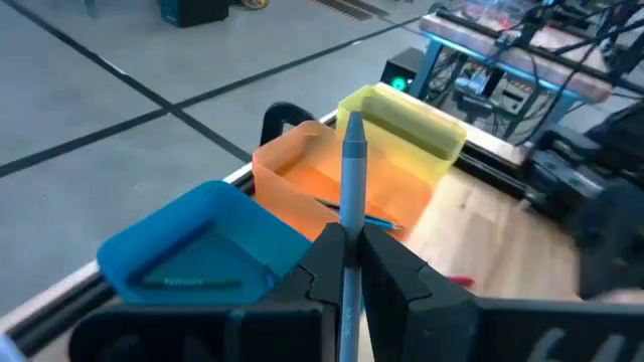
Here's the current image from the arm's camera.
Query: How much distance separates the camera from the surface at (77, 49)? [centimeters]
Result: 230.1 cm
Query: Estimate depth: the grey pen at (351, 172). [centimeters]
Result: 9.8 cm
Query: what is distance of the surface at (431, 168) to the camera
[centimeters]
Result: 44.5 cm
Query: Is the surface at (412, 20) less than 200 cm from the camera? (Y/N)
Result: N
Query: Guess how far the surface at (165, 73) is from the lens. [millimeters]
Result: 2285 mm
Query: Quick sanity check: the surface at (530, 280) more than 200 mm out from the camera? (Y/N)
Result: Y
